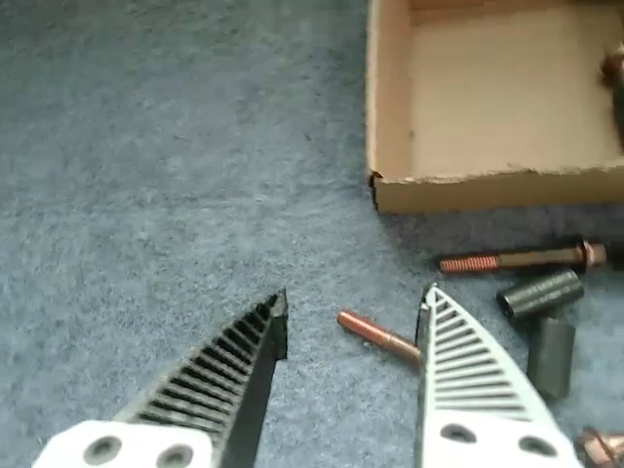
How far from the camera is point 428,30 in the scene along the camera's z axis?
279mm

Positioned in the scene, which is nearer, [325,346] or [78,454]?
[78,454]

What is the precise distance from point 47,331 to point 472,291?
0.820 ft

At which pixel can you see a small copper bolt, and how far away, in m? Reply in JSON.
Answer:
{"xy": [379, 336], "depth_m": 0.220}

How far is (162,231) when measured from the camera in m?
0.28

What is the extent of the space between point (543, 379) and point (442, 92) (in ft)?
0.55

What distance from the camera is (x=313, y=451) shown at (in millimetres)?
219

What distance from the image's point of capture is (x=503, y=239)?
230mm

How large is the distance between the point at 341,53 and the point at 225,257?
0.508ft

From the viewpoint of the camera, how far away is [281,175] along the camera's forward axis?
27.0cm

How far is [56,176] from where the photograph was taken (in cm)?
30.7

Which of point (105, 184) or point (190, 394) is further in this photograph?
point (105, 184)

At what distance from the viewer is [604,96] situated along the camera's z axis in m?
0.24

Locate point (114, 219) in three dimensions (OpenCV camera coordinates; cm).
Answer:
(-12.7, -0.9, 28.5)

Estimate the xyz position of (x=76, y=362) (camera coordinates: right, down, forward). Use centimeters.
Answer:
(-13.8, 7.6, 26.0)

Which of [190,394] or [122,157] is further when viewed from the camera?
[122,157]

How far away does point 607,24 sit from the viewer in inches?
10.15

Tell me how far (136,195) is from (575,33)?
28.7 cm
